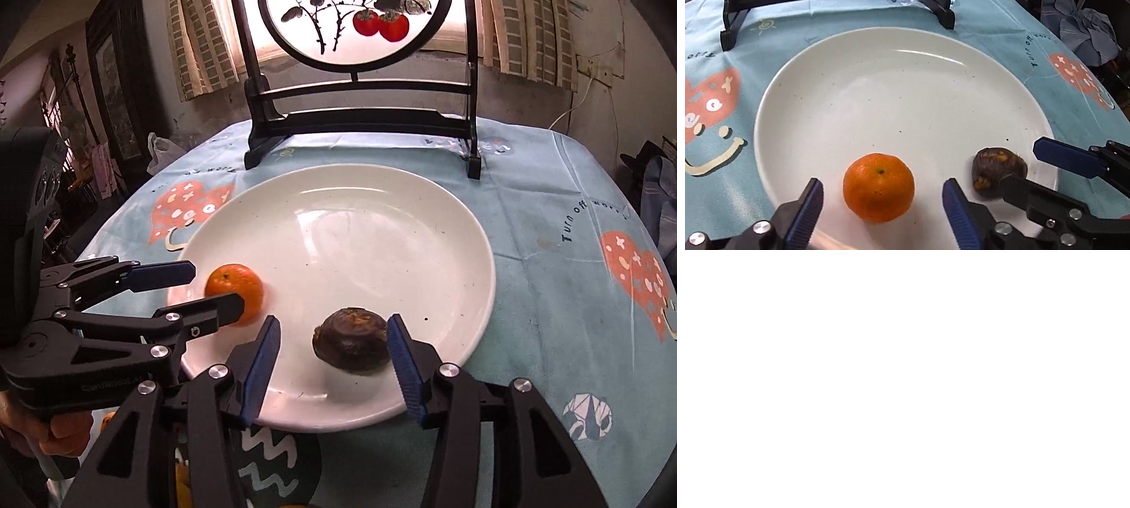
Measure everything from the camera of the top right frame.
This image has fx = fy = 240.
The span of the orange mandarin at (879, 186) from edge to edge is 0.044 m.
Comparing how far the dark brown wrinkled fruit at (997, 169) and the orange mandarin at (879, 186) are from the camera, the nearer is the orange mandarin.
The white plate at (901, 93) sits 0.230 m from the camera.
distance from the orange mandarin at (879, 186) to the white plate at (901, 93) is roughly 0.121 m
